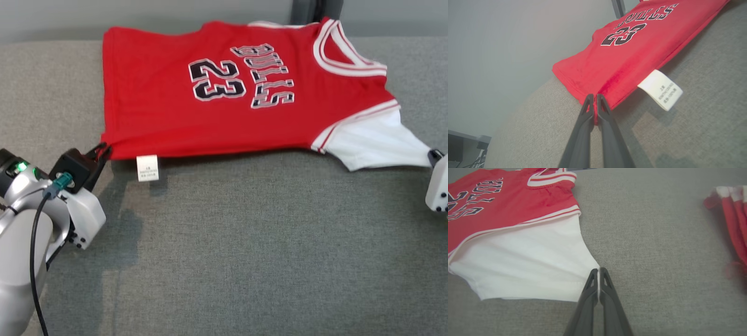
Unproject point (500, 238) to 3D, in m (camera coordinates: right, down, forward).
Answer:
(-0.113, -0.027, 0.131)

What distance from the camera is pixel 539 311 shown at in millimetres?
109

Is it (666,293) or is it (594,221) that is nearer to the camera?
(666,293)

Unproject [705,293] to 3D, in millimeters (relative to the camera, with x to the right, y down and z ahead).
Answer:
(104, 32, 108)

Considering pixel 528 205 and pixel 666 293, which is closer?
pixel 666 293

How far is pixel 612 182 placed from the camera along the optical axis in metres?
0.19

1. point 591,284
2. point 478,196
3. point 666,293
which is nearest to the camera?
point 591,284

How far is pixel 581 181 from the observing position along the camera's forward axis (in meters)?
0.19

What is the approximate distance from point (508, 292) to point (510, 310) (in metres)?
0.02

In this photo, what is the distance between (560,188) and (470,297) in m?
0.17

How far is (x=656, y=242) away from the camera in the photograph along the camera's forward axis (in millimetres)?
132

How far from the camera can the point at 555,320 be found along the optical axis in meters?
0.10

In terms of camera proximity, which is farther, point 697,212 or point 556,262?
point 697,212

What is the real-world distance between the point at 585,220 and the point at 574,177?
0.235ft

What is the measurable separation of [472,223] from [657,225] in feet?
0.77

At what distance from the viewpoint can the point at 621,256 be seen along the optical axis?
12.7cm

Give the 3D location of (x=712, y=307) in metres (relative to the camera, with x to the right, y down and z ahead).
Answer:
(0.107, 0.044, 0.103)

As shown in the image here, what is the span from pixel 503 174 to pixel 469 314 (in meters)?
0.23

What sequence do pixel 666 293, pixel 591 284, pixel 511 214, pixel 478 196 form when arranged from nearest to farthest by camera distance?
pixel 591 284 → pixel 666 293 → pixel 511 214 → pixel 478 196

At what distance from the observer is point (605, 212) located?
15.5 cm

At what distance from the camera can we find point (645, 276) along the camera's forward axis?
0.12m

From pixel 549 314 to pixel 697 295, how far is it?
142 mm

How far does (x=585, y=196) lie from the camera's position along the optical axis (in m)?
0.17
